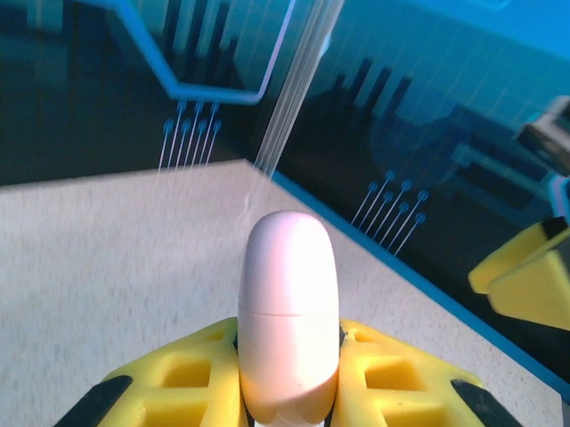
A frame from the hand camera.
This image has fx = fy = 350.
| camera depth of pixel (x=508, y=301) | 6 inches |
| depth at pixel (x=484, y=43) | 21 inches |
| depth order pixel (x=190, y=155) vs pixel (x=181, y=76) - farther | pixel (x=190, y=155) |
| pixel (x=424, y=44) depth from viewpoint | 23 inches |
| camera depth of pixel (x=213, y=33) | 21 inches |
| pixel (x=126, y=108) camera range | 20 inches |
